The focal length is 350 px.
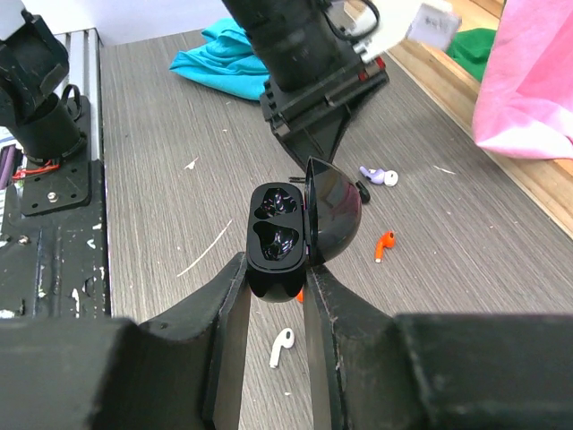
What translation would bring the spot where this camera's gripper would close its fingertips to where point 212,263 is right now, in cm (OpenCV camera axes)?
(-6.4, 2.5, 18.8)

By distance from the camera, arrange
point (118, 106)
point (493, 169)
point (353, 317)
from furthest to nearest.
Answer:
point (118, 106)
point (493, 169)
point (353, 317)

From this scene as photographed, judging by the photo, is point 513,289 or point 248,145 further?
point 248,145

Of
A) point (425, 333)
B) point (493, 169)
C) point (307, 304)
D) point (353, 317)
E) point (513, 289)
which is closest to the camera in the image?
point (425, 333)

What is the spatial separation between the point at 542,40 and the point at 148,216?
38.0 centimetres

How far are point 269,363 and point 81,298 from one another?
0.597 feet

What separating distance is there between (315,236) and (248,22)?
0.622 feet

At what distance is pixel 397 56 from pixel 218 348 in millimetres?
549

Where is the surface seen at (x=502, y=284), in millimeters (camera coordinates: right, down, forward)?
(201, 59, 317)

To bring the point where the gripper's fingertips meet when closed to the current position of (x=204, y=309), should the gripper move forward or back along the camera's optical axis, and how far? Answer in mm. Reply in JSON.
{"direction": "back", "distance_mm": 63}

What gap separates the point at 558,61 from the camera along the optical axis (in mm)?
352

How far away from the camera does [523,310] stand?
0.302 m

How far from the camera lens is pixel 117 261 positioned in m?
0.342

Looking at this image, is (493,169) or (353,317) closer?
(353,317)

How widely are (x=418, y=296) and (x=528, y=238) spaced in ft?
0.444

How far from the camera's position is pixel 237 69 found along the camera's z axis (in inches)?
19.18

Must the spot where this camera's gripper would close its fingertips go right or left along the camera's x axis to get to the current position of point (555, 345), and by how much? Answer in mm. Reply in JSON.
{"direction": "right", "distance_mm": 27}

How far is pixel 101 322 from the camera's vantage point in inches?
1.38

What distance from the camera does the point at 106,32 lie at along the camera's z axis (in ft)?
2.023

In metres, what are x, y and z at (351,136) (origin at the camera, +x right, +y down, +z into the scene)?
(0.086, -0.102, 0.435)

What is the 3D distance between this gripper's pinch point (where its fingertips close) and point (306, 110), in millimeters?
163

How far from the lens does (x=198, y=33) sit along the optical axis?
23.33 inches

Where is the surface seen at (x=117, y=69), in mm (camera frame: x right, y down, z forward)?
(-253, -231, 538)

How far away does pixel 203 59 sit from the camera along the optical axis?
491 mm

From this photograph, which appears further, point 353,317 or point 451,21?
point 451,21

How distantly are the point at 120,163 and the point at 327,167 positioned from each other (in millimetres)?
368

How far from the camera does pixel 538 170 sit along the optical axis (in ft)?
1.152
